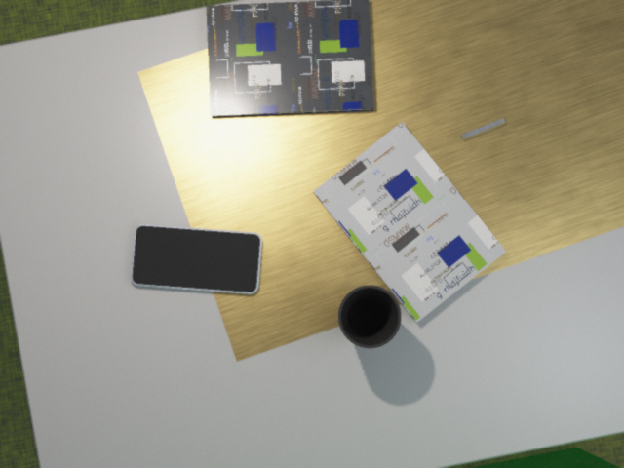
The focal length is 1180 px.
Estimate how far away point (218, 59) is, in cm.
134.4
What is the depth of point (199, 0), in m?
2.327
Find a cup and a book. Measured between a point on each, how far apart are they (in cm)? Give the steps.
Cup: at (370, 316), depth ≈ 133.3 cm
Book: at (290, 58), depth ≈ 134.5 cm
Gap in the image plane ≈ 30.8 cm
Depth gap = 134.5 - 133.3 = 1.2 cm
Straight-line distance = √(gap in the image plane² + depth gap²) = √(30.8² + 1.2²) = 30.8 cm
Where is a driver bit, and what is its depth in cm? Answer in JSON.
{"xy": [483, 129], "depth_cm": 134.6}
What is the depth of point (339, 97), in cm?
134.1
